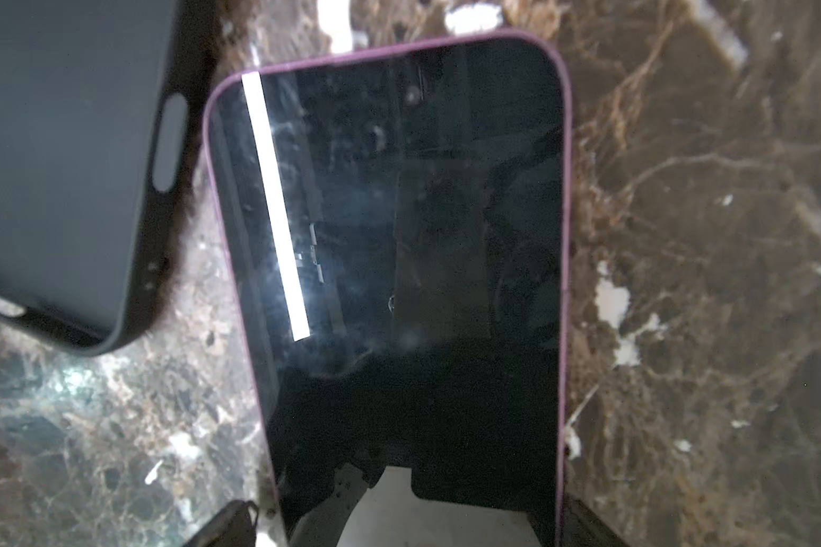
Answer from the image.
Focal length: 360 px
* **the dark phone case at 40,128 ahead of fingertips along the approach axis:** 3.0 centimeters
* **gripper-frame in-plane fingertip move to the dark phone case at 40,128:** left 8.2 centimeters and up 8.7 centimeters
